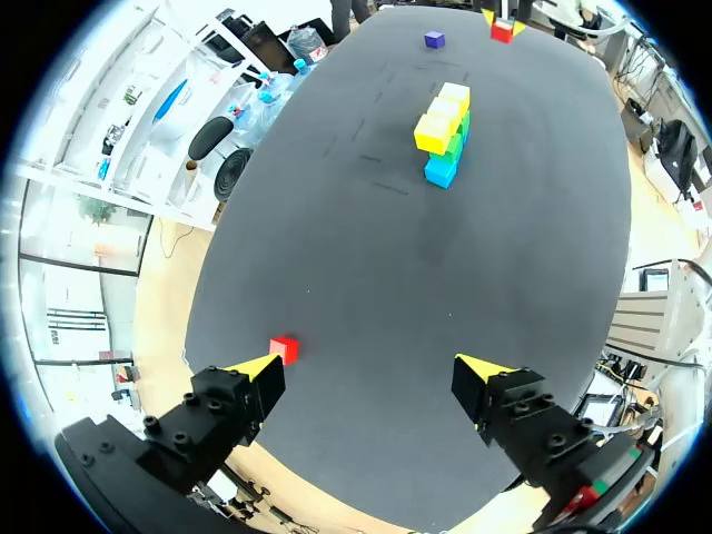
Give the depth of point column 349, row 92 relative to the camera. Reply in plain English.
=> Looks like 34.0 centimetres.
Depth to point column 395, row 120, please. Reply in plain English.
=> About 30.6 centimetres.
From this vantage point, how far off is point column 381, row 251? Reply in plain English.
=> Around 29.1 centimetres.
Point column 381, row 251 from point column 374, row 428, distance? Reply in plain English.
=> Looks like 24.0 centimetres.
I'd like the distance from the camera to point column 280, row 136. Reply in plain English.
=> I'd say 37.3 centimetres.
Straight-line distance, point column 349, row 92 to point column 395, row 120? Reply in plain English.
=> ~12.8 centimetres
